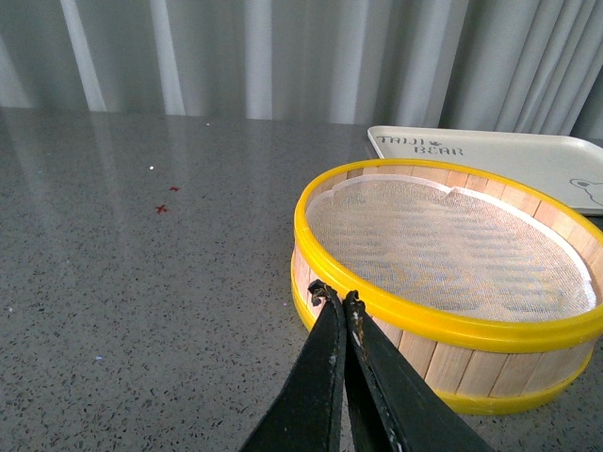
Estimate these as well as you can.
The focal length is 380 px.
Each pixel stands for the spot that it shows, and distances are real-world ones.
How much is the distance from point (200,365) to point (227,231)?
15.7cm

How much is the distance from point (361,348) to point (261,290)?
21.9cm

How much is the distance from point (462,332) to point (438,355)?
2.0cm

